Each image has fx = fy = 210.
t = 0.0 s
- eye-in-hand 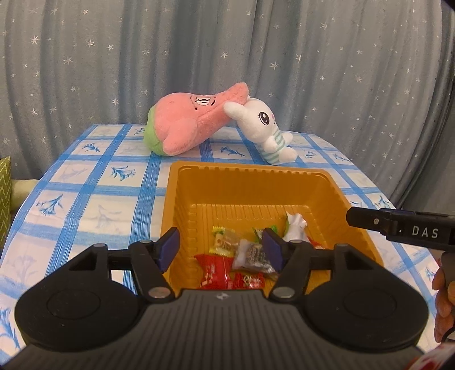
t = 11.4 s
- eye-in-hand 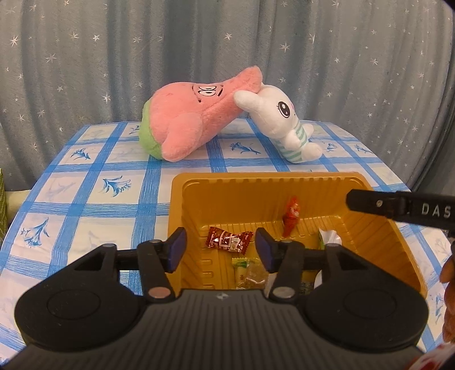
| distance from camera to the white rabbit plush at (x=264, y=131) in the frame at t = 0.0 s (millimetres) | 414 |
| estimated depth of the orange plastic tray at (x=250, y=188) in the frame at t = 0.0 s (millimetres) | 339 |
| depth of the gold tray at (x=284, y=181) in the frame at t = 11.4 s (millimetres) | 253 |
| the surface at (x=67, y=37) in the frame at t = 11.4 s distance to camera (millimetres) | 354 |
